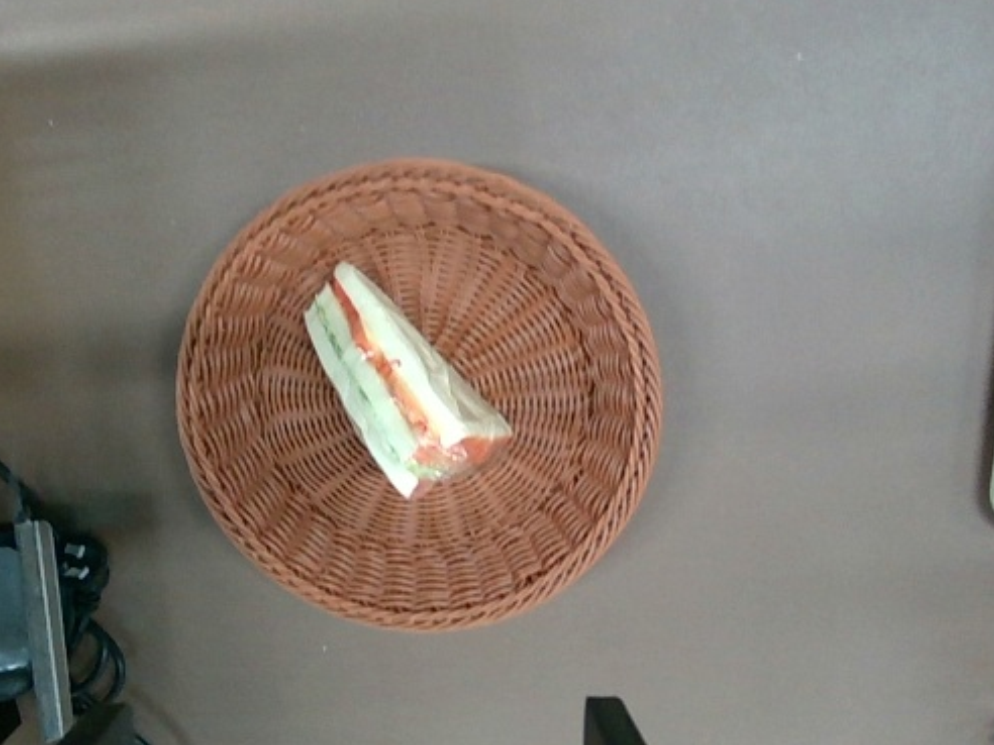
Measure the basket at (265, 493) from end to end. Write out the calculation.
Physical size ~ 29.0 cm
Endpoints: (176, 395), (659, 395)
Size in pixels = 659 - 176 = 483 px
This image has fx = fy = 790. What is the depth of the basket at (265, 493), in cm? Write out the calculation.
Distance from the camera = focal length * physical size / size in pixels = 790 * 29.0 / 483 = 47.4 cm
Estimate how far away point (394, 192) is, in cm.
44.9
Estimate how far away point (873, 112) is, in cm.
48.2
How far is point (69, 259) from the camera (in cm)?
51.3
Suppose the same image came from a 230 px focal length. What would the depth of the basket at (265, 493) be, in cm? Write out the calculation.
Distance from the camera = focal length * physical size / size in pixels = 230 * 29.0 / 483 = 13.8 cm
